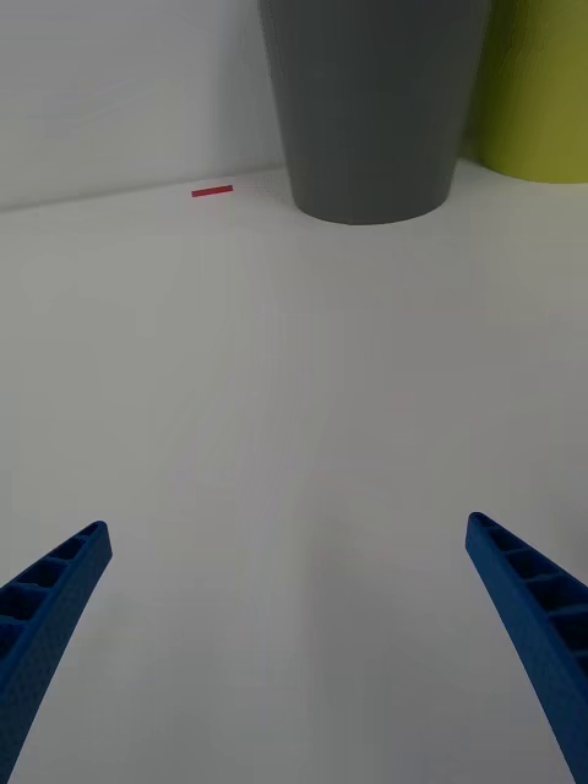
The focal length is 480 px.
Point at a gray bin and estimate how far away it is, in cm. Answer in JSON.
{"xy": [361, 110], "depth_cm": 36.7}
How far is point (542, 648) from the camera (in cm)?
9.5
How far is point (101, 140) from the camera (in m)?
0.515
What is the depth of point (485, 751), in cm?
14.0
